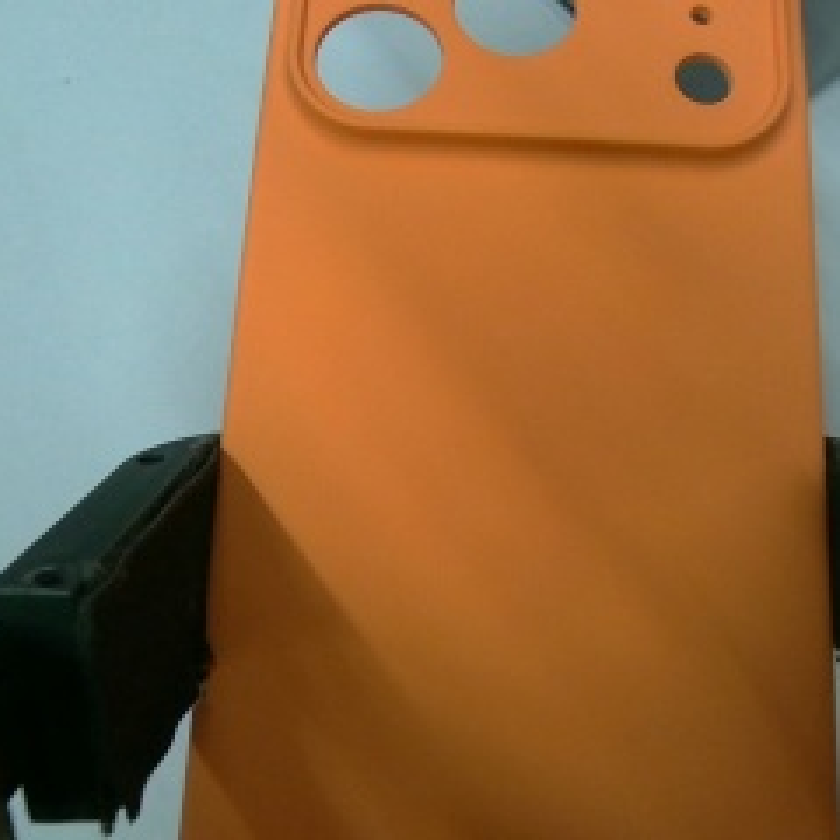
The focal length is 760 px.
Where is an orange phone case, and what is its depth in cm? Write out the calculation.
Pixel: (519, 628)
Edge pixels: (229, 420), (820, 420)
Size in pixels = 820 - 229 = 591 px
Physical size ≈ 6.5 cm
Distance = focal length × physical size / size in pixels = 760 × 6.5 / 591 = 8.4 cm
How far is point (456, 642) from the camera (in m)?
0.078
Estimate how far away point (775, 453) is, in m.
0.082
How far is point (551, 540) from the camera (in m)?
0.080
